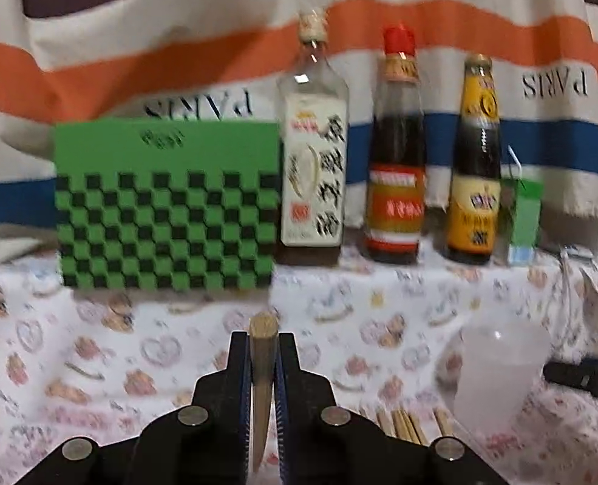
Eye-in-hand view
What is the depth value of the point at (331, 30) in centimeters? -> around 35.3 cm
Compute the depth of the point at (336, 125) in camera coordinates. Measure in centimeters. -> around 33.6 cm
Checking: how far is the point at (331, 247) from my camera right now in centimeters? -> around 36.6 cm
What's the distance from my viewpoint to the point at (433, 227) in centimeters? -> around 48.4 cm
